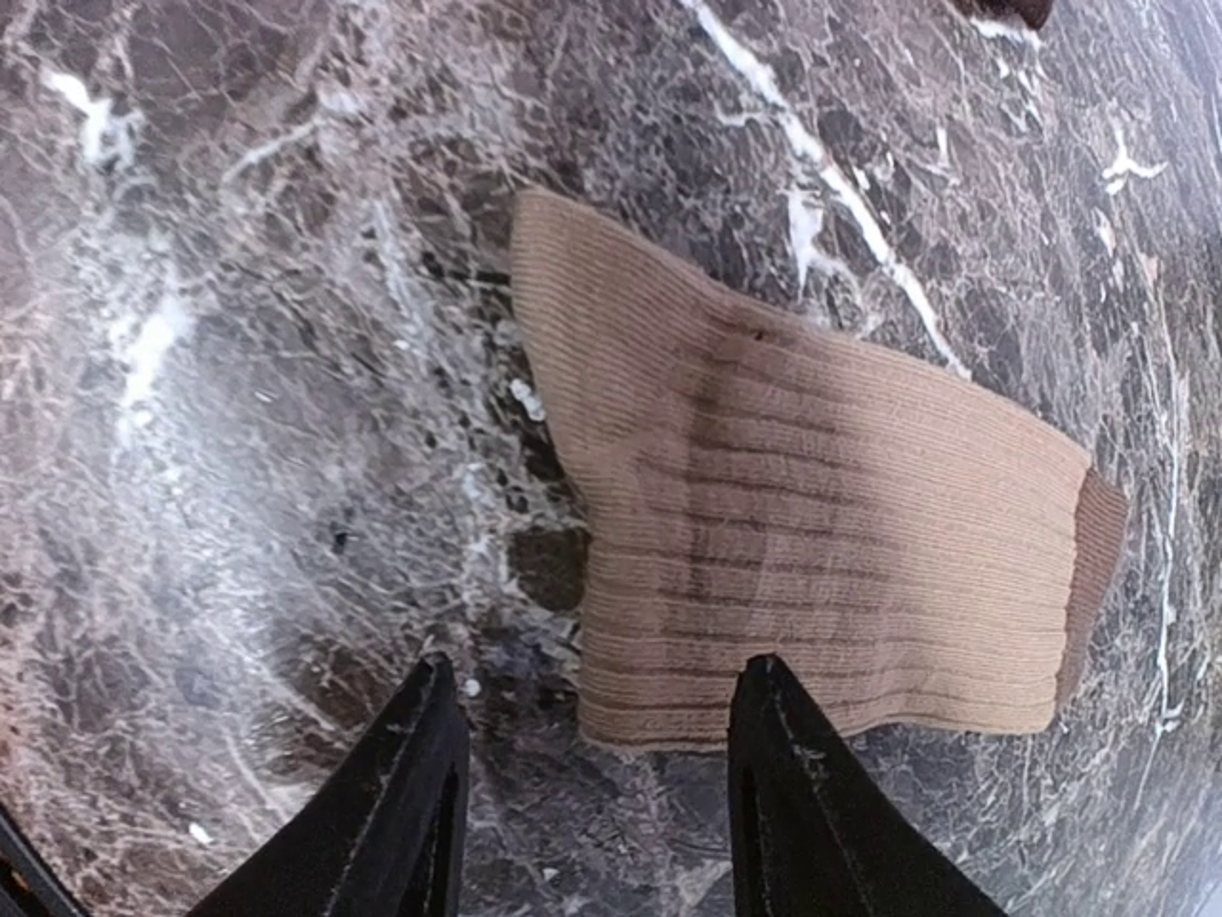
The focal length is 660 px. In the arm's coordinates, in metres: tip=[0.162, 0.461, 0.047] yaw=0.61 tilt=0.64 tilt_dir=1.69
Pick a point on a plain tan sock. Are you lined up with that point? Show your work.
Plain tan sock: pixel (821, 545)
Spot straight below the gripper: (537, 622)
Error right in the image ≈ 0.049 m
Error up in the image ≈ 0.013 m
Image right, in the arm's axes = (cos(yaw), sin(yaw)) = (cos(0.61), sin(0.61)) = (0.820, 0.573)
Image up, in the arm's axes = (-sin(yaw), cos(yaw)) = (-0.573, 0.820)
Move = error right × image right + error up × image up = 0.049 × (0.820, 0.573) + 0.013 × (-0.573, 0.820) = (0.033, 0.039) m
Goal = tip + move = (0.162, 0.461) + (0.033, 0.039) = (0.195, 0.500) m
Distance to move = √(0.033² + 0.039²) = 0.051 m
Lined up (within 0.02 m)? 0.051 ≥ 0.02, so no
